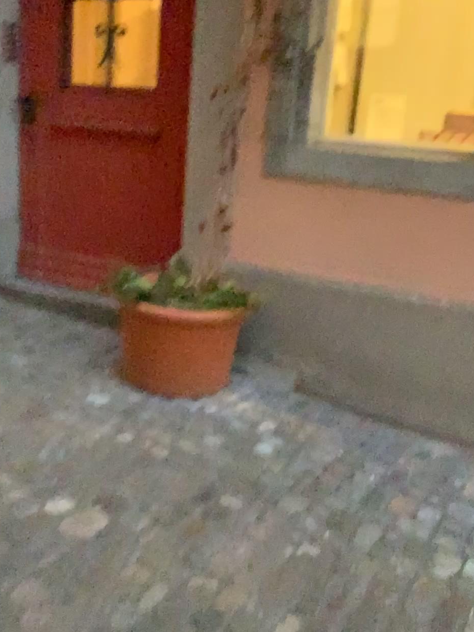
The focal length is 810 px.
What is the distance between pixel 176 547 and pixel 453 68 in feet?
8.43

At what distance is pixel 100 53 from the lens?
16.1ft

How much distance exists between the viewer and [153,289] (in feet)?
10.8

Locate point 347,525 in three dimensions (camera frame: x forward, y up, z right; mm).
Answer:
(2368, -618, 327)

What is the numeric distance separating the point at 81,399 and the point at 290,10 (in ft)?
5.41

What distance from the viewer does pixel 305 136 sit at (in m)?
3.23

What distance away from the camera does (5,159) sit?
13.4 ft

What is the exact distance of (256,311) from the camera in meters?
3.37

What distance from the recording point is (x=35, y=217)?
4.17 meters

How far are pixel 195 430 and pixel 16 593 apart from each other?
1.12 m

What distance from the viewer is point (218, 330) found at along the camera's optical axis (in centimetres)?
307

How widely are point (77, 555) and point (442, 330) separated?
1600 millimetres

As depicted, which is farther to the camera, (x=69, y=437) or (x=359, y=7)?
(x=359, y=7)

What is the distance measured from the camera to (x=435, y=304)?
299 centimetres

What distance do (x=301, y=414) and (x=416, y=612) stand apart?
4.05 feet

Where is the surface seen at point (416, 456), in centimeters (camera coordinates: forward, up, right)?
(289, -50, 64)

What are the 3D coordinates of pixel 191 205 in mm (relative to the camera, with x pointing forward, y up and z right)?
(3436, 459, -189)

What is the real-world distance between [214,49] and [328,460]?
5.57 ft

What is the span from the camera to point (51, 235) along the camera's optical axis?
13.6 feet
